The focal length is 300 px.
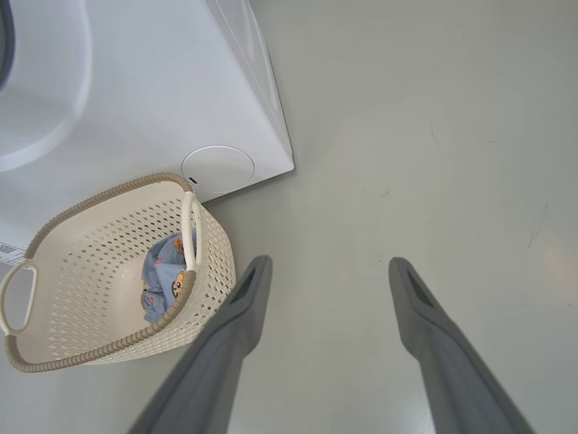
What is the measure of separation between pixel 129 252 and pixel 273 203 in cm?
26.1

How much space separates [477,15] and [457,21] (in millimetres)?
37

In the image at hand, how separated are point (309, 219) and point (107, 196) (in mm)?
292

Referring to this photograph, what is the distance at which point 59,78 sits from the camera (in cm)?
32.5

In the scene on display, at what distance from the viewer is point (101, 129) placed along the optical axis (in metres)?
0.370

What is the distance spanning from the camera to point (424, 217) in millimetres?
406

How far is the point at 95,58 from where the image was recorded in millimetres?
299

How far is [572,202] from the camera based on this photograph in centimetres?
34.5

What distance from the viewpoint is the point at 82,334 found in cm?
45.9

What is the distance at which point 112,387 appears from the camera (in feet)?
1.532

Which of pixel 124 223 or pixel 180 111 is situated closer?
pixel 180 111

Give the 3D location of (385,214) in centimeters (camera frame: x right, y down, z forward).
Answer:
(14.1, -0.3, 42.8)

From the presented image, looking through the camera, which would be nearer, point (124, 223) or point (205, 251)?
point (205, 251)

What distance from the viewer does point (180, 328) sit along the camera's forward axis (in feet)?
1.132

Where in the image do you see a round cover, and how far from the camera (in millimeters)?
[218, 168], 463 millimeters

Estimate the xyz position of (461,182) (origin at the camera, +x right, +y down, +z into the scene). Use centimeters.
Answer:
(24.7, -5.0, 40.8)

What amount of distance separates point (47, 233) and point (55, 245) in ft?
0.069
